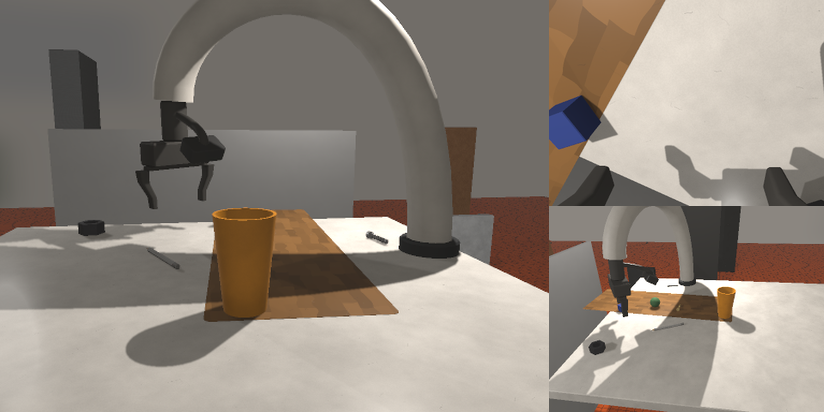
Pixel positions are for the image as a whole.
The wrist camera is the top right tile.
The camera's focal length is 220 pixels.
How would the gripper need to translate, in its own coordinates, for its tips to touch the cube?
left 81 mm, up 18 mm, forward 30 mm
